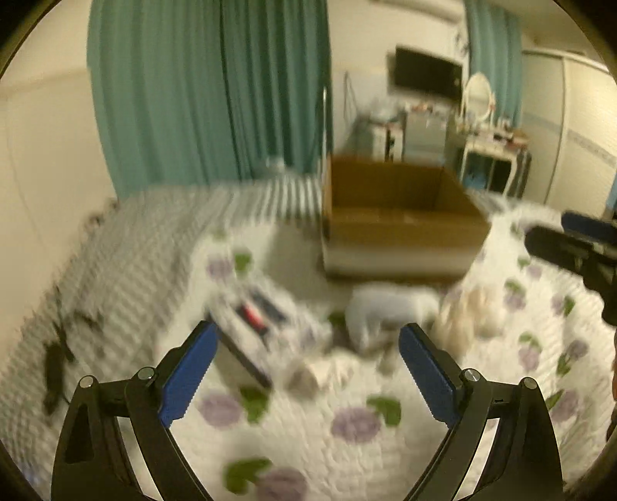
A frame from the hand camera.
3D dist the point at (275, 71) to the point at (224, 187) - 1760 mm
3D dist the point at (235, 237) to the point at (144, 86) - 980 mm
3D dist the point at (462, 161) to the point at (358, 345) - 2132 mm
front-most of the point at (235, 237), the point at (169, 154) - the point at (235, 237)
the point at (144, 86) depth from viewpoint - 647 mm
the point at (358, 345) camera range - 237 mm
